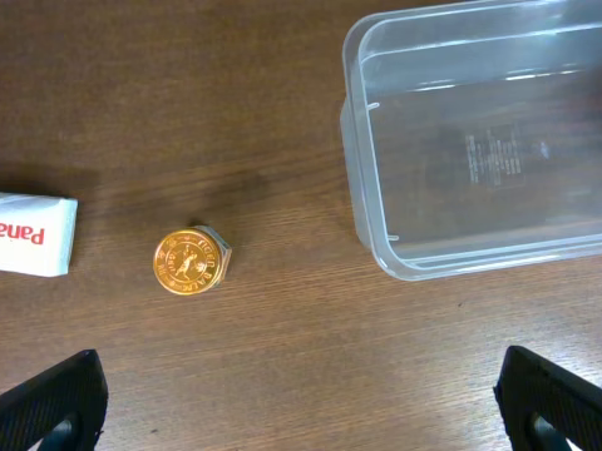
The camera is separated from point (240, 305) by 29.0 centimetres.
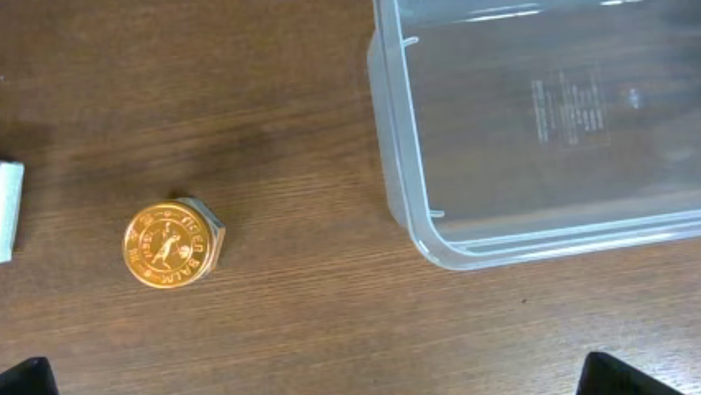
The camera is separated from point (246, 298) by 28.8 centimetres.
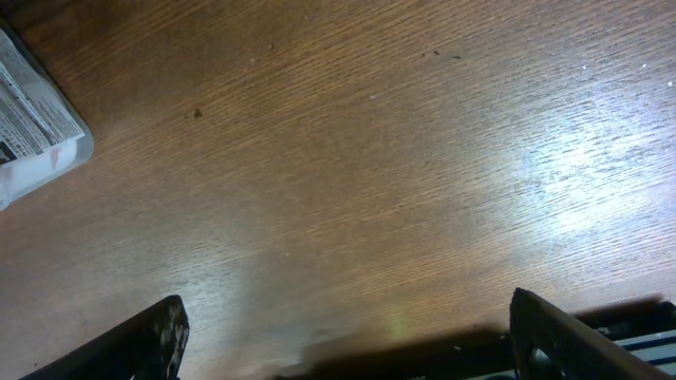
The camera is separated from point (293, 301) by 26.6 centimetres.
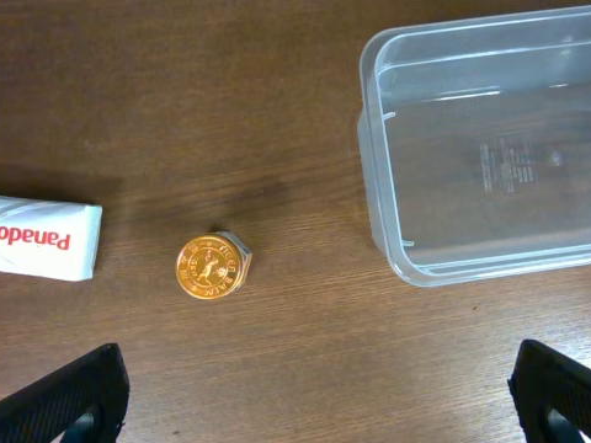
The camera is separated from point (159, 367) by 29.3 centimetres.
